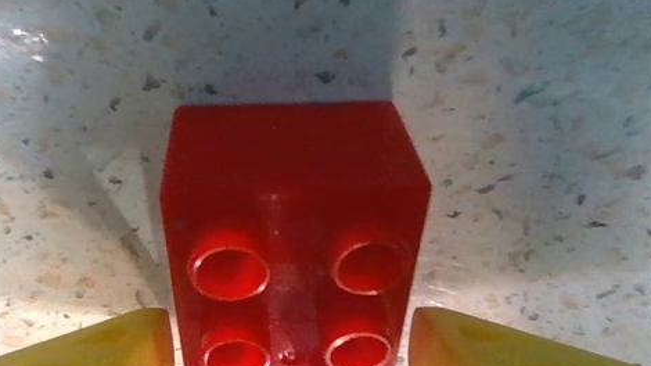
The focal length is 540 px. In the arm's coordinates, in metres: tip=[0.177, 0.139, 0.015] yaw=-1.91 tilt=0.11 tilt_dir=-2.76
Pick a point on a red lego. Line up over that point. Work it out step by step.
Red lego: pixel (295, 204)
Spot straight below the gripper: (291, 336)
Gap right in the image ≈ 0.000 m
Gap up in the image ≈ 0.039 m
Image right, in the arm's axes = (cos(yaw), sin(yaw)) = (cos(-1.91), sin(-1.91)) = (-0.333, -0.943)
Image up, in the arm's axes = (-sin(yaw), cos(yaw)) = (0.943, -0.333)
Move = gap right × image right + gap up × image up = 0.000 × (-0.333, -0.943) + 0.039 × (0.943, -0.333) = (0.037, -0.013) m
Goal = tip + move = (0.177, 0.139) + (0.037, -0.013) = (0.214, 0.126) m
Length of the move = √(0.037² + (-0.013)²) = 0.039 m
Lined up before the move (within 0.02 m)? 0.039 ≥ 0.02, so no
